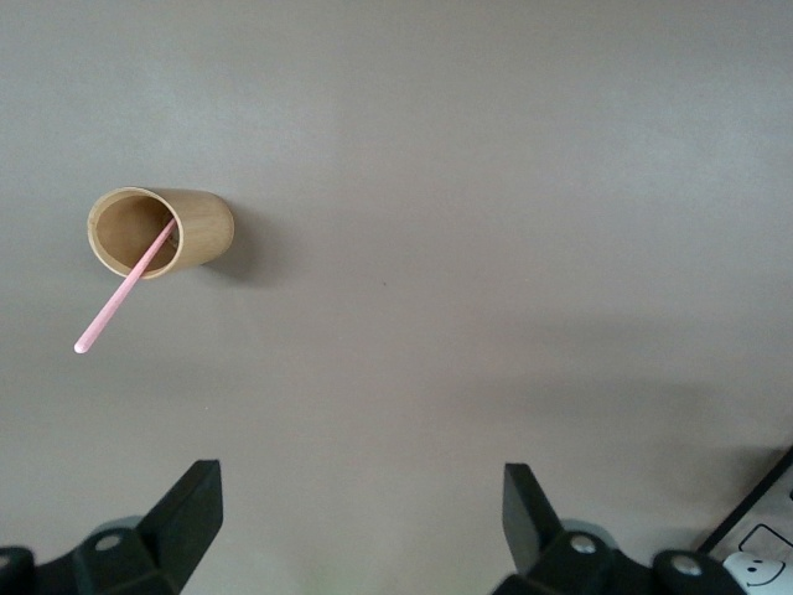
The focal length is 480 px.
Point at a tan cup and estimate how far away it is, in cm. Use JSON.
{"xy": [128, 217], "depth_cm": 45.4}
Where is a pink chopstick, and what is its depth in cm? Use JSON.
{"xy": [83, 343], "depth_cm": 35.2}
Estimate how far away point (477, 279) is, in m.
0.54
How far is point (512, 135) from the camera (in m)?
0.50
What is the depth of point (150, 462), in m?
0.59
